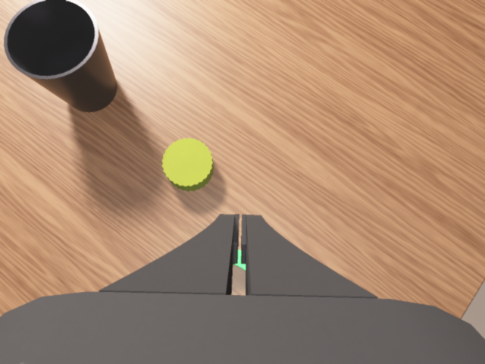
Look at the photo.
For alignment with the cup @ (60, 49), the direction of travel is left.
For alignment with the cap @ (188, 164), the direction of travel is left.
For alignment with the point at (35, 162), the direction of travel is left.
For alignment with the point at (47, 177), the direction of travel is left.
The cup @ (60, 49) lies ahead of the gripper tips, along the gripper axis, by 35 cm.
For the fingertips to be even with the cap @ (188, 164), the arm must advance 30 cm.
